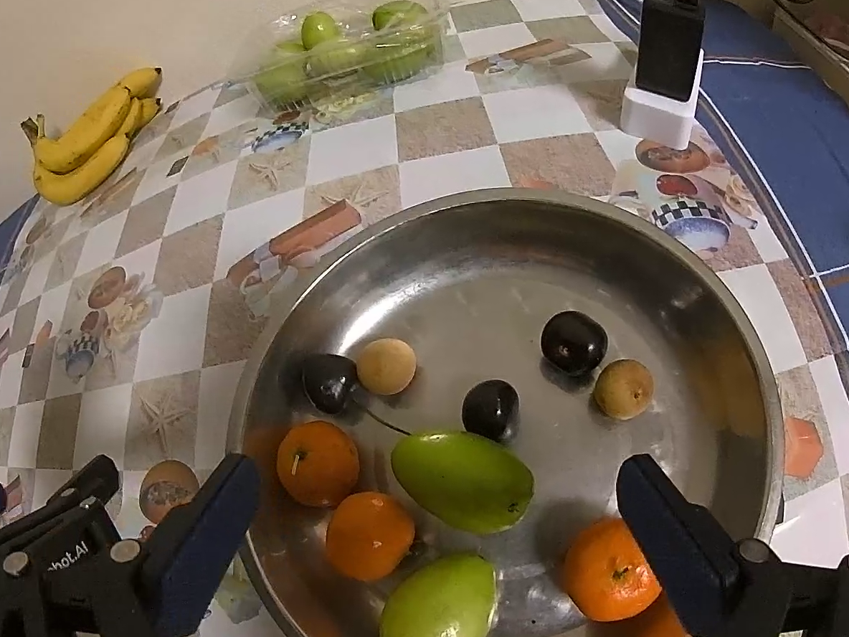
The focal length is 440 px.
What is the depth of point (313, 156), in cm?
29.7
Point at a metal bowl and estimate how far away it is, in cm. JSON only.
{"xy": [467, 276], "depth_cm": 22.2}
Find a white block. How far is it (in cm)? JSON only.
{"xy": [654, 117], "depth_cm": 23.0}
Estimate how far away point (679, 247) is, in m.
0.17
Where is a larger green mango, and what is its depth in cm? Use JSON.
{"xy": [467, 480], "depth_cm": 15.2}
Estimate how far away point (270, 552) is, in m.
0.16
